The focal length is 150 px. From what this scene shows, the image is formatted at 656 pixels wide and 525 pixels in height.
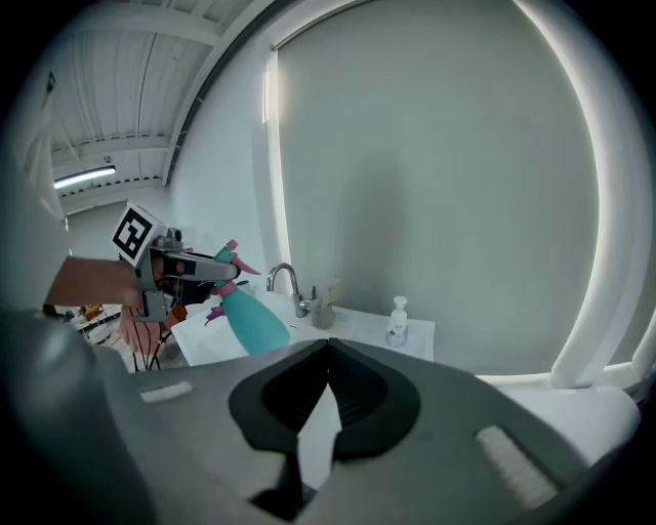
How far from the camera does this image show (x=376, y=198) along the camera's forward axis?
0.552 m

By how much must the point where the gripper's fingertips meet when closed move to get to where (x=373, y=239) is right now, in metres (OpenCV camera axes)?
(0.189, -0.140, 0.497)

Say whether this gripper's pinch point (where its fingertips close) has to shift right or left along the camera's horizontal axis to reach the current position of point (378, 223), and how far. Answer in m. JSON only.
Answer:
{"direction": "right", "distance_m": 0.202}

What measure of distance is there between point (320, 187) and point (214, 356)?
80.7 centimetres

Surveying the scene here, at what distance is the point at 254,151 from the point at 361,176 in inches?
21.24

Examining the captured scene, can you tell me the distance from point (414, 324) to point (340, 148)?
2.387 feet

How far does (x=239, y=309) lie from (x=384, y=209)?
0.553 meters

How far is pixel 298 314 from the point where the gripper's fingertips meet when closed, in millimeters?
549

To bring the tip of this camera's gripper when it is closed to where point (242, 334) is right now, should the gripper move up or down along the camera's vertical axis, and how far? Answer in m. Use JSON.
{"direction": "down", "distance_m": 0.064}

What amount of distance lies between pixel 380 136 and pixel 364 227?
0.357 m

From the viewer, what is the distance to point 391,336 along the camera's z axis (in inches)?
16.22

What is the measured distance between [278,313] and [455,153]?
3.046ft

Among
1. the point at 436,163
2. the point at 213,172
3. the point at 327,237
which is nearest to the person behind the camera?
the point at 436,163

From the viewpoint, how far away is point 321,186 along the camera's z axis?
655 millimetres

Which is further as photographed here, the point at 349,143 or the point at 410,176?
the point at 349,143

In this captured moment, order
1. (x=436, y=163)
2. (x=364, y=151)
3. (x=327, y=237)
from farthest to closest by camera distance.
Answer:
(x=327, y=237) > (x=364, y=151) > (x=436, y=163)

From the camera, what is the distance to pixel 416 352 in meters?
0.379

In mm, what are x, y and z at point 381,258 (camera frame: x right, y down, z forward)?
(217, -9, 607)

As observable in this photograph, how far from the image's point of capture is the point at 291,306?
2.322ft

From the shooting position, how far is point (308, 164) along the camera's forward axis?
65.8 cm

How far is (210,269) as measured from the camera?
17.8 centimetres

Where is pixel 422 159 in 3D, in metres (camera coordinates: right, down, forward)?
(0.324, -0.348, 0.426)

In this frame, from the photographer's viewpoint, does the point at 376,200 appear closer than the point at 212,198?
Yes

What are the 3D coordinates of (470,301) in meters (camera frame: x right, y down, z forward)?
(0.538, 0.155, 0.452)

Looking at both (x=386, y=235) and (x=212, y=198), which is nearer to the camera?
(x=386, y=235)

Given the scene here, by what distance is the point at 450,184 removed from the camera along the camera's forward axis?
40.4 centimetres

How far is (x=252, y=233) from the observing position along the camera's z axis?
0.766 m
